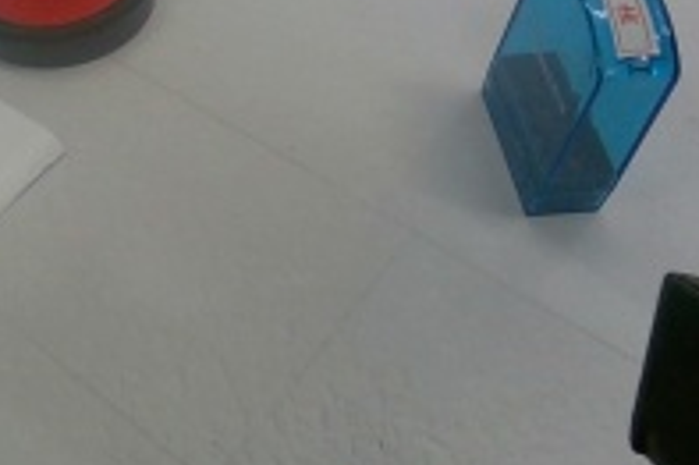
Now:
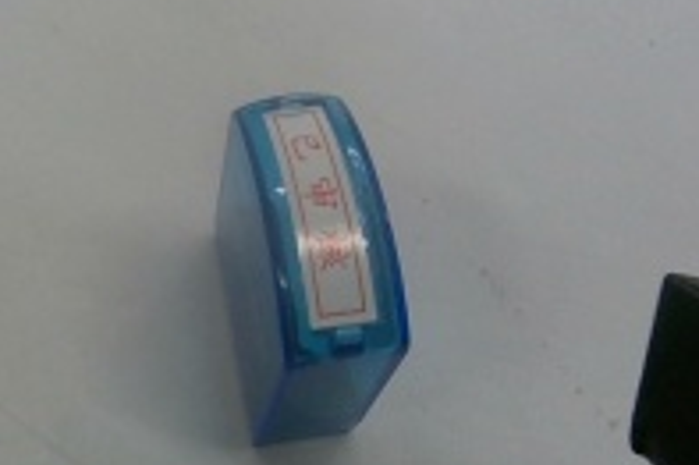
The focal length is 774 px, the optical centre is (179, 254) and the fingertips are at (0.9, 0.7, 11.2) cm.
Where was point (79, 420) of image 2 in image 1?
[395, 196]
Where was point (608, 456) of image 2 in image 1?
out of view
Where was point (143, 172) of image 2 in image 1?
[424, 51]
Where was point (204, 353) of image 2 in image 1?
[482, 160]
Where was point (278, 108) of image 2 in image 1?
out of view
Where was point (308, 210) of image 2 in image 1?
out of view
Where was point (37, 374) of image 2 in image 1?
[360, 168]
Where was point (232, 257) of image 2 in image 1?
[500, 96]
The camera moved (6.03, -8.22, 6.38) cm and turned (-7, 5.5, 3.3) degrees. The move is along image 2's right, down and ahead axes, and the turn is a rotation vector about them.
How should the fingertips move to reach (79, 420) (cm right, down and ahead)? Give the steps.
In image 1: (395, 196)
Lens distortion: small
Without the rotation = (395, 196) rotated by (7, -5.5, -3.3) degrees = (313, 92)
Parallax in y = 92 - 420 = -328 px
Pixels from centre = 92 - 254 = -162 px
Depth = (focal length × move down - pixels from centre × move ahead) / parallax = (774 × (-8.22) - (-162) × 6.38) / (-328) = (-6362.28 - (-1033.56)) / (-328) = -5328.72 / (-328) = 16.2 cm
Right of the camera = (x - centre x) × depth / focal length = (79 - 179) × 16.2 / 774 = -2.1 cm
Down from the camera = (y - centre y) × depth / focal length = (420 - 254) × 16.2 / 774 = 3.5 cm
From the fingertips = (right, down, depth) - fingertips = (-2.1, 3.5, 16.2) - (0.9, 0.7, 11.2) = (-3.0, 2.8, 5.0) cm
Would the fingertips close on that exact spot? no
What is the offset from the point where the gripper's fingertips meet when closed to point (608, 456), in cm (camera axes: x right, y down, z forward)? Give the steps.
In image 1: out of view, so can't triangulate
Depth by eye ≈ 15.7 cm
Right of the camera = (x - centre x) × depth / focal length = (608 - 179) × 15.7 / 774 = 8.7 cm
Down from the camera = (y - centre y) × depth / focal length = (456 - 254) × 15.7 / 774 = 4.1 cm
From the fingertips = (right, down, depth) - fingertips = (8.7, 4.1, 15.7) - (0.9, 0.7, 11.2) = (7.8, 3.4, 4.5) cm
Would the fingertips close on that exact spot? no
